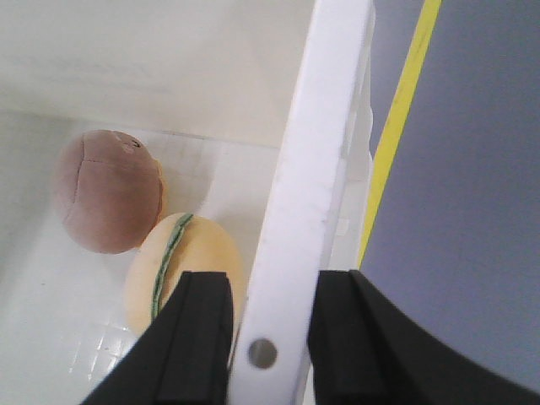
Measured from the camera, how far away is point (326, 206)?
9.8cm

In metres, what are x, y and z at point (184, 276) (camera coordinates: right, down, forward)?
(-0.021, 0.022, 0.105)

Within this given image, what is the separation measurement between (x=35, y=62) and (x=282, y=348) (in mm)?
322

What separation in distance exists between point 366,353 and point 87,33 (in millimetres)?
265

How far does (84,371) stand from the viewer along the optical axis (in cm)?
32.4

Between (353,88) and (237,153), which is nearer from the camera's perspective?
(353,88)

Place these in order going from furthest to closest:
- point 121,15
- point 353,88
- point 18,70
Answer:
1. point 18,70
2. point 121,15
3. point 353,88

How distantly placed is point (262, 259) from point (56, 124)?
1.272 ft

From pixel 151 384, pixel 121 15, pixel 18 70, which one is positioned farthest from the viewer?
pixel 18 70

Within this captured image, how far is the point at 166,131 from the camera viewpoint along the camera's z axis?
1.267 ft

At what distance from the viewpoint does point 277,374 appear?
3.25 inches

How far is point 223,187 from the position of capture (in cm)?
36.2

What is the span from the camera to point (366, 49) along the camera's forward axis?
0.380 feet

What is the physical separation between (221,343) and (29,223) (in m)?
0.360

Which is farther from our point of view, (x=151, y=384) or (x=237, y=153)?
(x=237, y=153)

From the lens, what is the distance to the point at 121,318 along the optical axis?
333 millimetres

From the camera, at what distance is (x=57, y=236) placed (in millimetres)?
371

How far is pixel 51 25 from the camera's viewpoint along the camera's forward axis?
0.266m

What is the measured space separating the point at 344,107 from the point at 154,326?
68 millimetres

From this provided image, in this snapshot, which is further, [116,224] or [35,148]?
[35,148]

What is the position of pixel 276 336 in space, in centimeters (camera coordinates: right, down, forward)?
(0.1, 3.0, 8.5)

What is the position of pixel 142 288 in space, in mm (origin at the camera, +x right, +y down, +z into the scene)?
(-80, 63, 265)

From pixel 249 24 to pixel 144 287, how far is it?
0.558 feet
